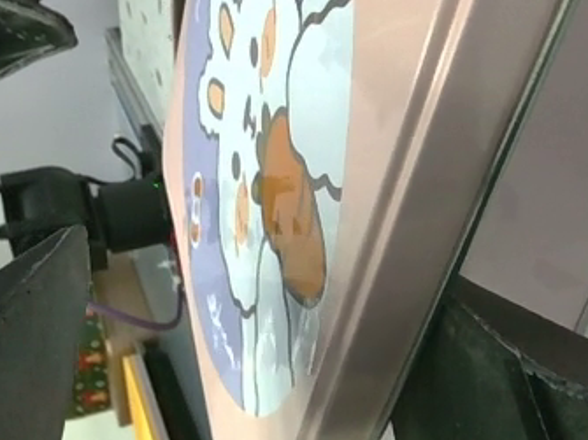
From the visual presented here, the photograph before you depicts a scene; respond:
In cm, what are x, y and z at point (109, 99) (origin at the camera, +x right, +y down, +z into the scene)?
(-23.5, -15.4, 85.5)

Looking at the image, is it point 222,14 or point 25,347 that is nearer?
point 25,347

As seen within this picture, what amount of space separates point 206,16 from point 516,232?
0.357ft

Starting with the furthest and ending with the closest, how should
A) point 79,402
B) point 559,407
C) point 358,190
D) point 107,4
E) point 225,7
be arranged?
point 79,402 > point 107,4 > point 225,7 > point 358,190 > point 559,407

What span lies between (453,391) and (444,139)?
0.118 feet

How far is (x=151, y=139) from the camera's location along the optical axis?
2.149ft

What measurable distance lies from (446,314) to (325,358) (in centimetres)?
1.9

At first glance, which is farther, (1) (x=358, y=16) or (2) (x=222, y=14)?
(2) (x=222, y=14)

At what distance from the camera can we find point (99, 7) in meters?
0.78

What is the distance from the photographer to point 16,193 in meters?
0.55

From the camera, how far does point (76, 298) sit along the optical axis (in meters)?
0.14

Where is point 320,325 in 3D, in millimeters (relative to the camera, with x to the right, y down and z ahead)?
(4, 16, 109)

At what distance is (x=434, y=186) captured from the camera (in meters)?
0.09

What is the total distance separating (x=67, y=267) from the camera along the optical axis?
131 millimetres

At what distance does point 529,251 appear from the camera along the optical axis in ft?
0.51

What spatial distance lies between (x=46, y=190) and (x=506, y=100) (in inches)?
20.81

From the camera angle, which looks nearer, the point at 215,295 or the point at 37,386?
the point at 37,386

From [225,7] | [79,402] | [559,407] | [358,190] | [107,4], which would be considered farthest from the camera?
[79,402]

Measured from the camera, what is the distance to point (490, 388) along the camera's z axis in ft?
0.28

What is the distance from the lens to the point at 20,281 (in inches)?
4.21

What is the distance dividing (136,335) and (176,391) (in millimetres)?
112

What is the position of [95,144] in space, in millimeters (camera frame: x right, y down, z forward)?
(-261, -99, 885)

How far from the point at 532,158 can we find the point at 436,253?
0.06 m
